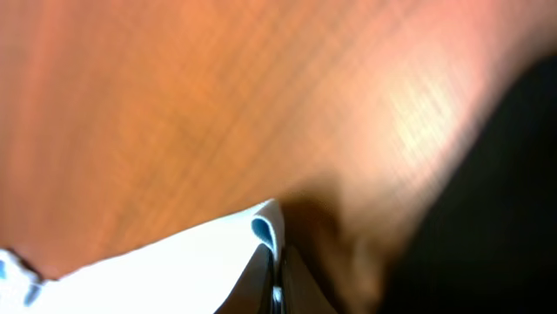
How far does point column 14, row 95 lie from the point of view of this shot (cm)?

35.0

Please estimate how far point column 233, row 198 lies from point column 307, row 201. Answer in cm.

4.2

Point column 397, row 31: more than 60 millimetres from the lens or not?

Yes.

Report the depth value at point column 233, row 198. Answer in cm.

14.1

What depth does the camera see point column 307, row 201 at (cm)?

11.6

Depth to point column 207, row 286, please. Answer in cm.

15.4

